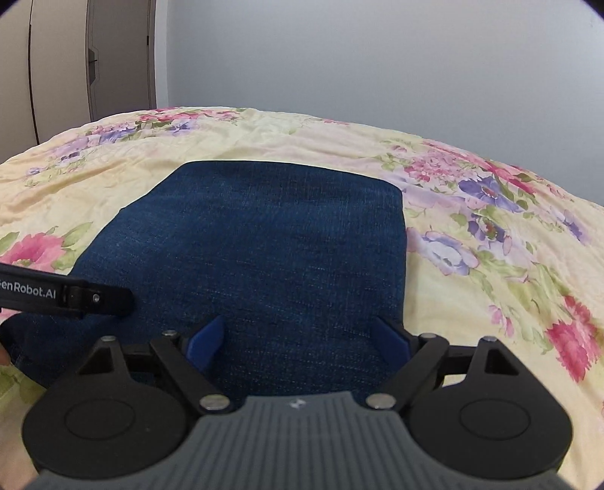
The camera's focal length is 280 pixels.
The scene depth at pixel (537, 241) is 26 cm.
Relative to the camera, pixel (216, 43) sits at a depth of 174 cm.
Relative to the camera, pixel (321, 245) sits at a depth of 19 cm.
Taking depth into account, pixel (487, 224) and pixel (537, 241) are 8 cm apart.
